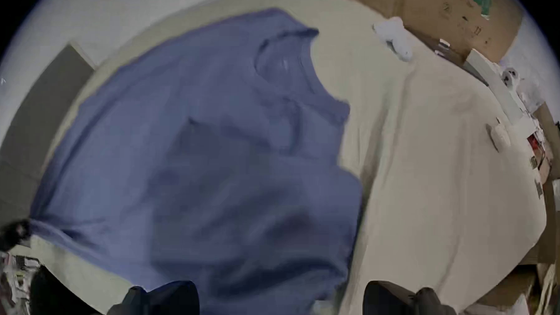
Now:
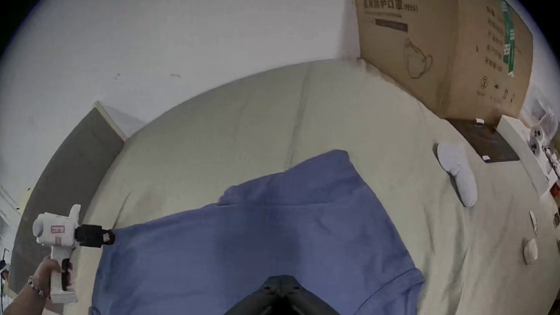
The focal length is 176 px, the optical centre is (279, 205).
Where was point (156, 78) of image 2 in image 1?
out of view
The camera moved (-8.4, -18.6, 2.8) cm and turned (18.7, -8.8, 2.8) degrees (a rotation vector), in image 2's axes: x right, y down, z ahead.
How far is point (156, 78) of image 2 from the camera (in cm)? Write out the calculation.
In image 1: out of view, so can't triangulate
Depth by eye ≈ 62.3 cm
